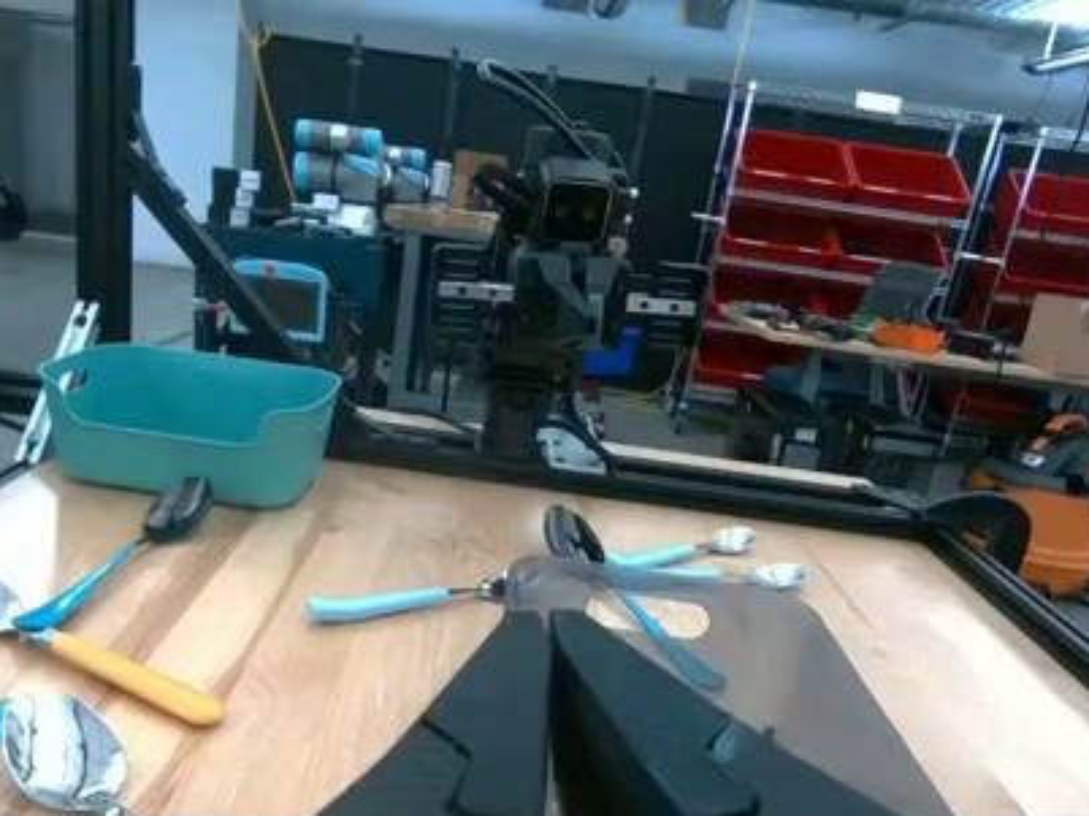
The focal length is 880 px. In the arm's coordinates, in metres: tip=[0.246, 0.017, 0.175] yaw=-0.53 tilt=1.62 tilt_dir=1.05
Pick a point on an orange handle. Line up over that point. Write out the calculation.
Orange handle: at (196, 706)
Spot straight below the gripper: below the image
Offset right in the image: about -0.108 m
Offset up in the image: about 0.245 m
Image right, in the arm's axes = (cos(yaw), sin(yaw)) = (cos(-0.53), sin(-0.53)) = (0.863, -0.506)
Image up, in the arm's axes = (-sin(yaw), cos(yaw)) = (0.506, 0.863)
Move = offset right * image right + offset up * image up = -0.108 * (0.863, -0.506) + 0.245 * (0.506, 0.863) = (0.031, 0.266) m
Goal = tip + move = (0.246, 0.017) + (0.031, 0.266) = (0.277, 0.283) m
Distance to move = sqrt(0.031^2 + 0.266^2) = 0.268 m
Lined up before moving (within 0.02 m)? 0.268 >= 0.02, so no
